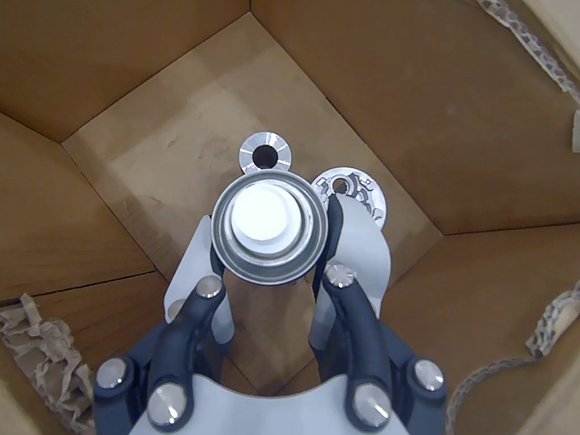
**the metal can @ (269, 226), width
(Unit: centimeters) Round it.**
about 4 centimeters

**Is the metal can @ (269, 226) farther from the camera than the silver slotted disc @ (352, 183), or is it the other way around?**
the silver slotted disc

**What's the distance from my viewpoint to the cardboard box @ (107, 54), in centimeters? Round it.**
about 19 centimeters

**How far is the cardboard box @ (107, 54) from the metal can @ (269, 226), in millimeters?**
about 189 millimeters

